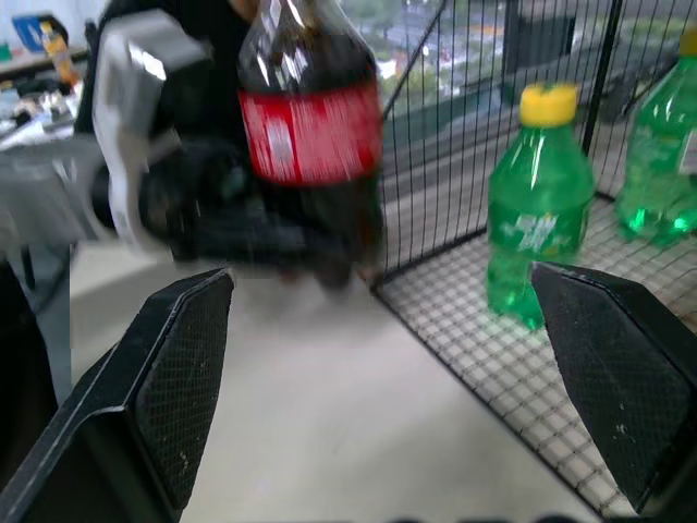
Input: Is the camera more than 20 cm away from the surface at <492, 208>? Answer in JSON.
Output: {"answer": true}
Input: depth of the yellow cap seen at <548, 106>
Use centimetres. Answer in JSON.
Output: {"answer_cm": 23.0}
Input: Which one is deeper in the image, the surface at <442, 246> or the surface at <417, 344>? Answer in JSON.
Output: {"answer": "surface at <442, 246>"}
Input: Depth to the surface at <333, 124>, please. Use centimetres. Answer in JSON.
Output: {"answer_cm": 18.5}
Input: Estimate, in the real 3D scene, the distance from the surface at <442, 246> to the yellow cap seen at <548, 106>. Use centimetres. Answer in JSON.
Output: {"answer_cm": 17.1}
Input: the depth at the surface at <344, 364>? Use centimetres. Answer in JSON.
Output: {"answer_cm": 29.3}
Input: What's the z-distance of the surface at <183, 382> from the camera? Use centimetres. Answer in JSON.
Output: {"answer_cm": 7.0}
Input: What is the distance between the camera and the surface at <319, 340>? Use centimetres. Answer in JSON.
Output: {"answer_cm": 31.6}
